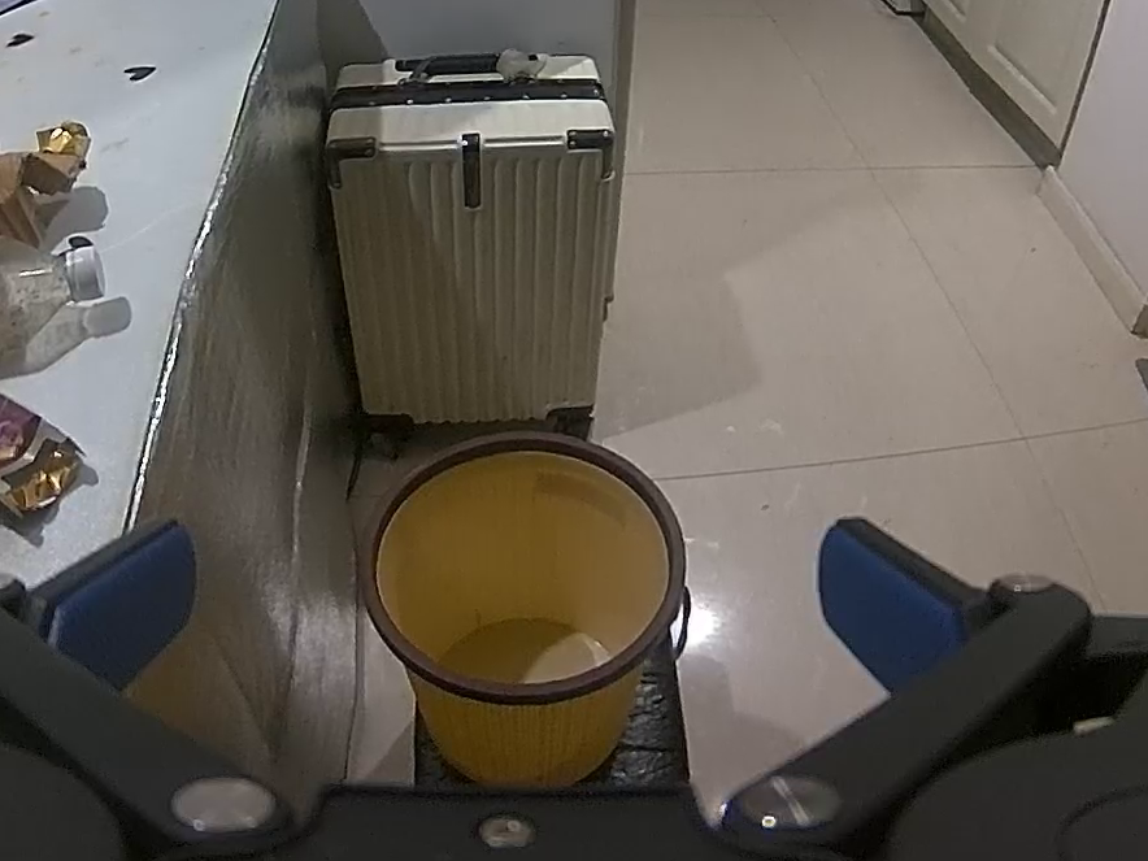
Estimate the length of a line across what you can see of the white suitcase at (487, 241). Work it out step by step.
Real size ≈ 34.6 cm
Endpoints: (335, 240), (616, 243)
Apparent size = sqrt((616 - 335)^2 + (243 - 240)^2) = 281 px
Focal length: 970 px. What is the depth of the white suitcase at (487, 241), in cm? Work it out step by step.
Distance = focal length * real size / apparent size = 970 * 34.6 / 281 = 119.4 cm
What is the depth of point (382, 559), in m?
0.727
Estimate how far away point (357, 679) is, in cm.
114.1
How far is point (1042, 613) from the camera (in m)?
0.078
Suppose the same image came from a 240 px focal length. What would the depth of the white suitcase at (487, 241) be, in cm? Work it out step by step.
Distance = focal length * real size / apparent size = 240 * 34.6 / 281 = 29.6 cm
